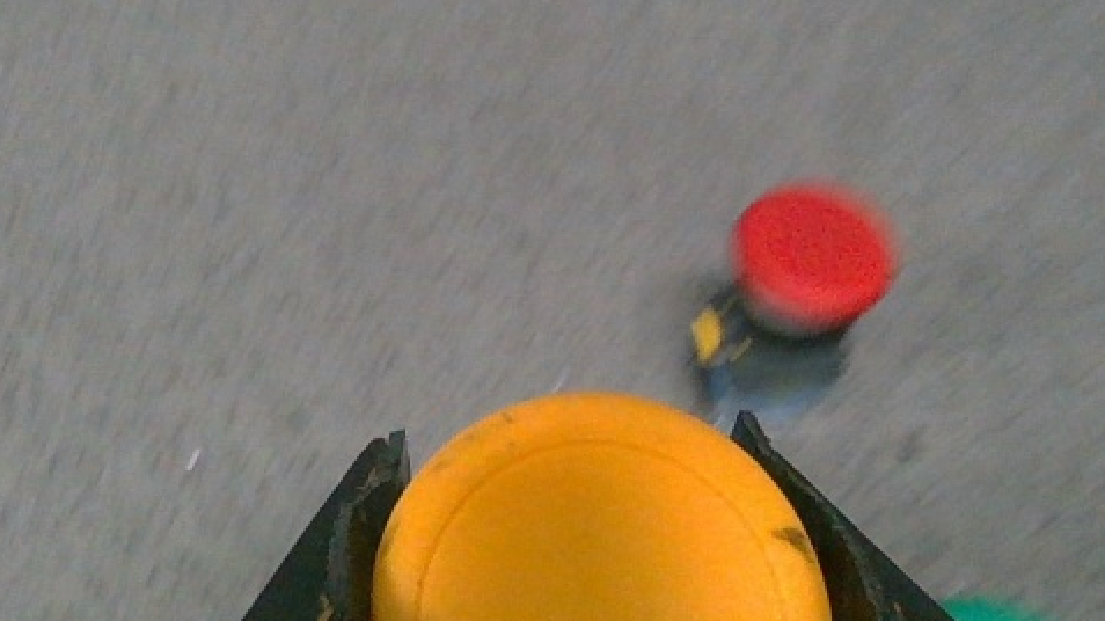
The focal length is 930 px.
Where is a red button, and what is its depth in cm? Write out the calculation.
Position in the image: (809, 246)
Edge pixels: (733, 258), (895, 258)
Size in pixels = 895 - 733 = 162 px
Actual size ≈ 3.8 cm
Distance from the camera = focal length * actual size / size in pixels = 930 * 3.8 / 162 = 21.8 cm
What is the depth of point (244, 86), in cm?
36.8
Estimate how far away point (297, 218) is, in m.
0.328
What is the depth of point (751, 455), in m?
0.088
